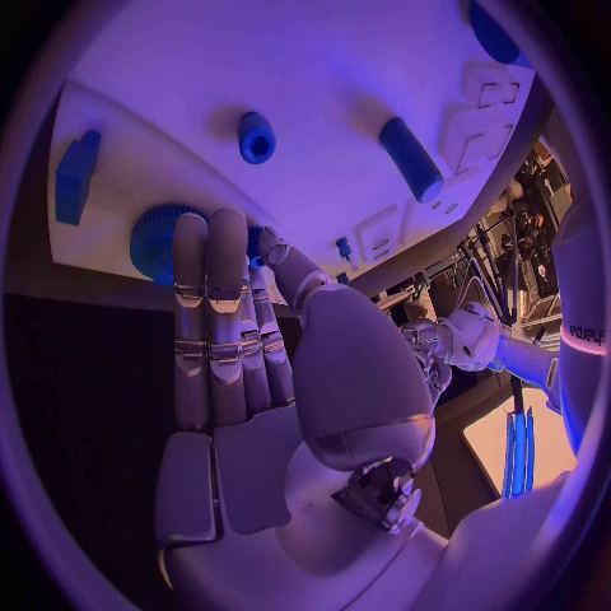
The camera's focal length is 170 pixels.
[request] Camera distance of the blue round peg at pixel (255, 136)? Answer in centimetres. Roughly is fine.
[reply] 4
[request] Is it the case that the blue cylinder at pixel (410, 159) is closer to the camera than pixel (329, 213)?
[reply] yes
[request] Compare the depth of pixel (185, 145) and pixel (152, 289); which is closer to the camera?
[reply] pixel (185, 145)
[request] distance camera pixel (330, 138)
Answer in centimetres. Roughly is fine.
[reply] 7
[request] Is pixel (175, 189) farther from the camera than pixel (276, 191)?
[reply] no
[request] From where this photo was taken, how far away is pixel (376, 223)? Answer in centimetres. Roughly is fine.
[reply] 16
